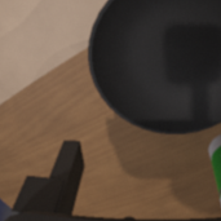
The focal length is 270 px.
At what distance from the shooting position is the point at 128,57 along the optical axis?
0.224 metres

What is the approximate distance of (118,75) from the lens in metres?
0.228

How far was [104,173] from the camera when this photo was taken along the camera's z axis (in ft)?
1.028

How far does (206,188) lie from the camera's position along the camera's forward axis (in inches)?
12.20

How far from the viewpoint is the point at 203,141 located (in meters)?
0.270

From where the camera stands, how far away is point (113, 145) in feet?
0.940

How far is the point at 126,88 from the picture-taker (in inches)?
9.19

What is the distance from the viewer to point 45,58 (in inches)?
9.50
